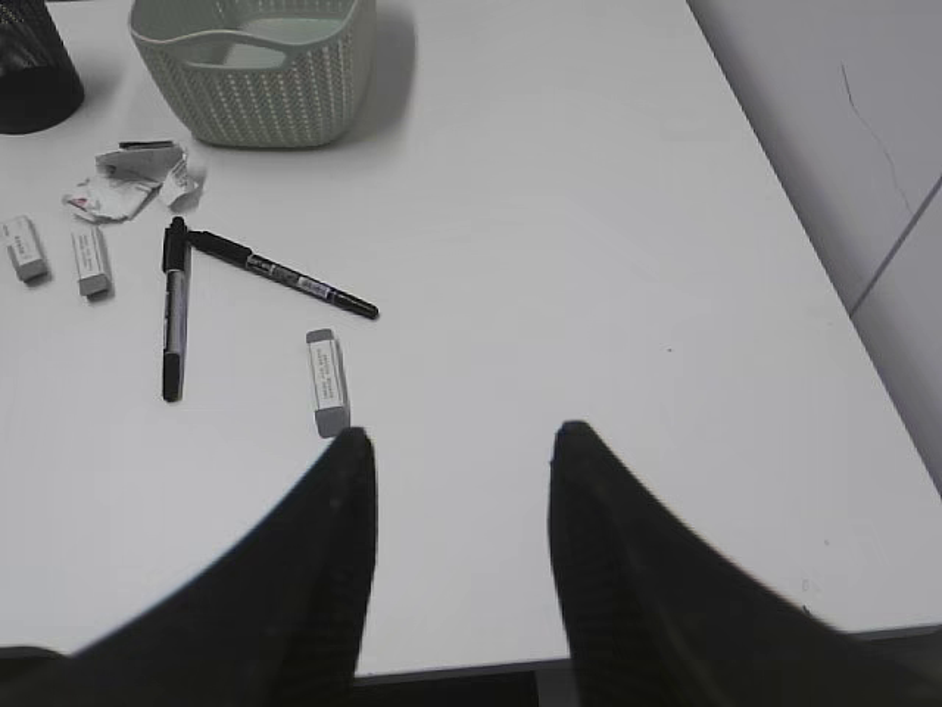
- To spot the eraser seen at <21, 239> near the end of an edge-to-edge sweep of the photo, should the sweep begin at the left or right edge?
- right
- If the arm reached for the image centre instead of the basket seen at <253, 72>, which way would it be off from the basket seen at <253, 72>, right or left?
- right
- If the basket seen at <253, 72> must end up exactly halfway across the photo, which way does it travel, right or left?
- right
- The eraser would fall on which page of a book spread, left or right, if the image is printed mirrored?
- right
